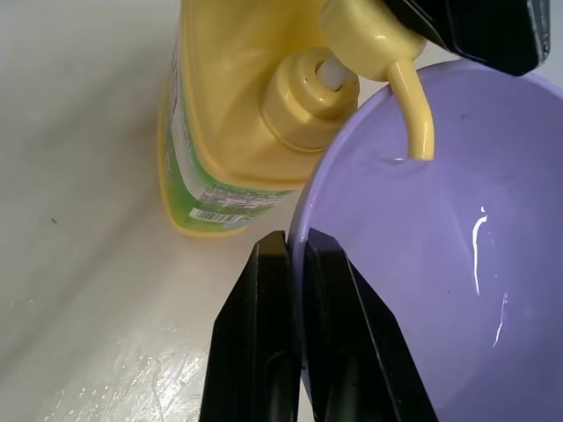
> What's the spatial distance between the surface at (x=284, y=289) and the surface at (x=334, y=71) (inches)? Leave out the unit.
2.9
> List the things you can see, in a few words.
Purple bowl, yellow pump bottle, black gripper fingers
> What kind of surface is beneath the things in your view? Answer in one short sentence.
They are above a pale, slightly shiny surface.
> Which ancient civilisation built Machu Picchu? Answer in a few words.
The Inca
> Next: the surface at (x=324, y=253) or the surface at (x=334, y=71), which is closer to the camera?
surface at (x=324, y=253)
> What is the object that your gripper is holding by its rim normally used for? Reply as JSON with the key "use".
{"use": "holding food or liquids"}
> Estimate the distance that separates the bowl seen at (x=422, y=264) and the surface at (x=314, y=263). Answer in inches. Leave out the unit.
3.1
